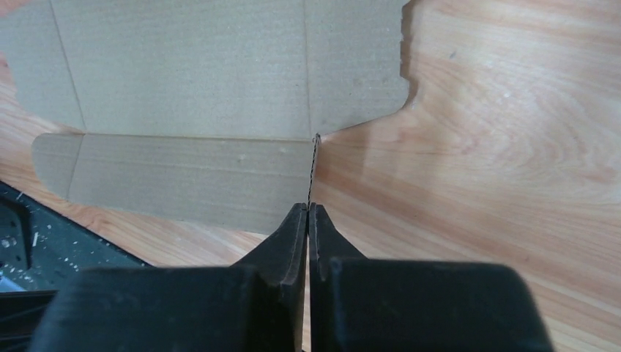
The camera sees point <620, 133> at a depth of 5 inches.
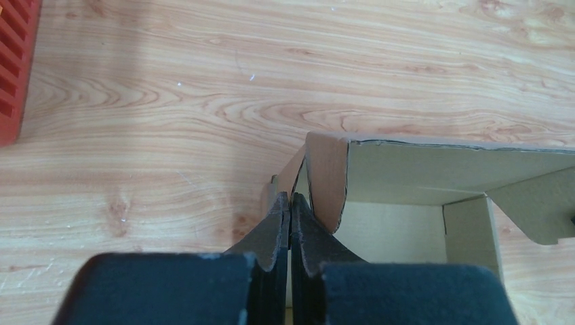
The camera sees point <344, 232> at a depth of 10 inches.
